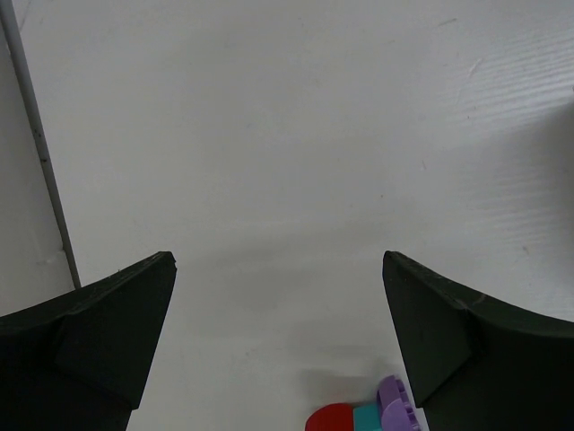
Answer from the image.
**Question:** From where this photo was taken, how far away is the point at (50, 86)? Give it in m. Digits only.
**Answer:** 0.360

**Question:** From this vantage point, how far off is the point at (94, 119)? Give it in m. Digits only.
**Answer:** 0.342

**Question:** Checking: how far is the point at (74, 189) from my camera right now? Give it in m. Digits only.
**Answer:** 0.367

